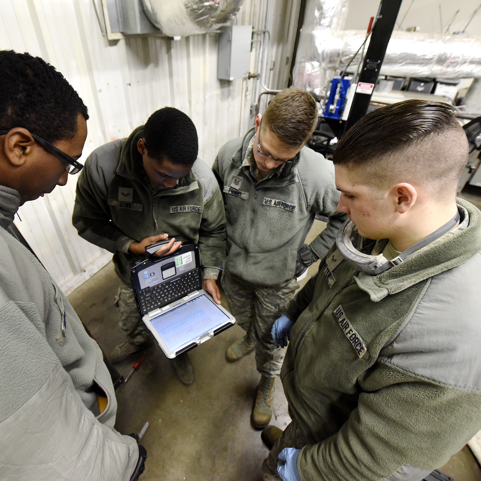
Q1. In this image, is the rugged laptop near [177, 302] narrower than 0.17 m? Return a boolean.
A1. False

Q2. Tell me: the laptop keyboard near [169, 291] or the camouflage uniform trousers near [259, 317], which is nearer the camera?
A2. The laptop keyboard.

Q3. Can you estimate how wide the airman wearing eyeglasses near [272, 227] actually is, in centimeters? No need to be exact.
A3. Roughly 44 cm.

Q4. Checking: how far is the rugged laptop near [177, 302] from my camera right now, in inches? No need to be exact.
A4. Roughly 51 in.

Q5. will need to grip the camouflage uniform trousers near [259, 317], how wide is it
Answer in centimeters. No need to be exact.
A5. Roughly 32 cm.

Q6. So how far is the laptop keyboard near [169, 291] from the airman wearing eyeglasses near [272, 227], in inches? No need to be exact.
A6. Roughly 19 in.

